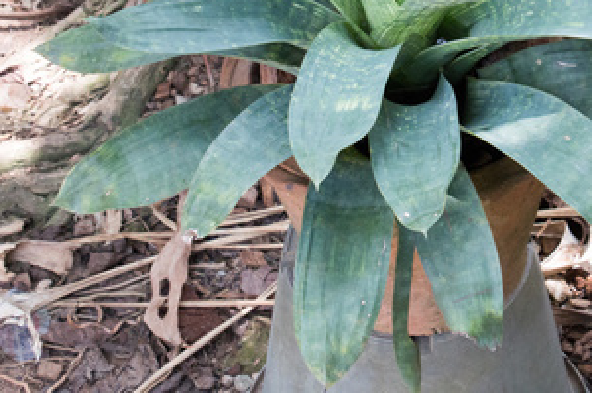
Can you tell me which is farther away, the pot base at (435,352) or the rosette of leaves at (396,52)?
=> the pot base
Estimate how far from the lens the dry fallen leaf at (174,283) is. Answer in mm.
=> 1408 mm
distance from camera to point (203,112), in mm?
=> 948 mm
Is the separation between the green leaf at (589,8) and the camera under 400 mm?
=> nope
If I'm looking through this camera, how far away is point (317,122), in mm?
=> 831 mm
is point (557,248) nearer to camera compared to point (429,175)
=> nope
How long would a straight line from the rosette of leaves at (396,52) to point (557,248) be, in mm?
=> 562 mm
